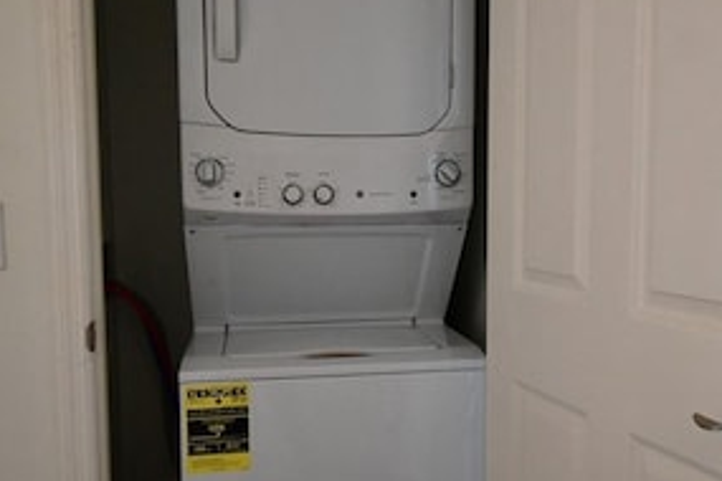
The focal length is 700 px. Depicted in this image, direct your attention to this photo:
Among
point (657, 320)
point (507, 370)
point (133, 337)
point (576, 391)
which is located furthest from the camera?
point (133, 337)

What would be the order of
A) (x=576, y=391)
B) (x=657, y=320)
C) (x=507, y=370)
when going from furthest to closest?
1. (x=507, y=370)
2. (x=576, y=391)
3. (x=657, y=320)

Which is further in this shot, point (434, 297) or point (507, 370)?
point (434, 297)

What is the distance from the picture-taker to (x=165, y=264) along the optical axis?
2300 millimetres

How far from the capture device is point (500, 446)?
1.35 m

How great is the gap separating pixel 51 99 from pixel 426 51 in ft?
2.74

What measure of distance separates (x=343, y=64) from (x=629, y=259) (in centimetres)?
91

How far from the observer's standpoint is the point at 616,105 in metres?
1.00

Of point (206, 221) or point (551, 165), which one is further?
point (206, 221)

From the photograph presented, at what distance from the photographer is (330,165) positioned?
1.66 m

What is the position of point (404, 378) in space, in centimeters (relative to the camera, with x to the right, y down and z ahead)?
(10, 32, 156)

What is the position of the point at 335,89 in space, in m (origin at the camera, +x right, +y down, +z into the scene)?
(-0.05, -0.35, 1.66)

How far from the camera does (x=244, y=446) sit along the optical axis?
151 centimetres

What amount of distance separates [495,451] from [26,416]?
91cm

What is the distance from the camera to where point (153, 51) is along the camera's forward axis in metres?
2.26

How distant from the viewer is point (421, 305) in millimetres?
1883

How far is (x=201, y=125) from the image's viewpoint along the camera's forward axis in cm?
164

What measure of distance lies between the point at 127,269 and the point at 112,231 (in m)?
0.13

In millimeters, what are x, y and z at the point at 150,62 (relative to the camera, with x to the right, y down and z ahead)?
(-654, -559, 2261)

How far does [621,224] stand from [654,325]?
0.51 ft

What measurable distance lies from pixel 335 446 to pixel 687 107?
1.03 meters

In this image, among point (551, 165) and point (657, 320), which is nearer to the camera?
point (657, 320)

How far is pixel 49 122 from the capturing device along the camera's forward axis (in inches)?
52.6
